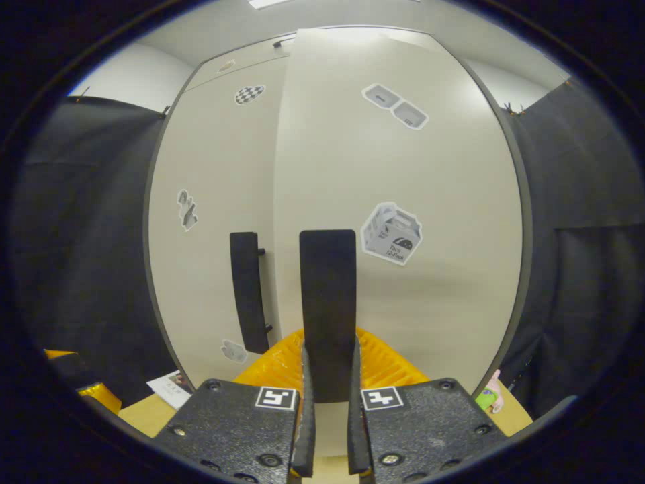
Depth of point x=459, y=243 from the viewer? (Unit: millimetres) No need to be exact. 144 mm
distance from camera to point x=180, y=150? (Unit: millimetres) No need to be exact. 235 mm
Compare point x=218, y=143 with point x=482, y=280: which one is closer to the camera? point x=482, y=280
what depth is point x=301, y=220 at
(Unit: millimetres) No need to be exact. 160 mm
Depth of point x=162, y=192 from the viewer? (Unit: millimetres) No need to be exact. 238 mm
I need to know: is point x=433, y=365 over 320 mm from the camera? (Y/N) N
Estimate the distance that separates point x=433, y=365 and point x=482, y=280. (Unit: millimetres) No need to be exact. 100 mm
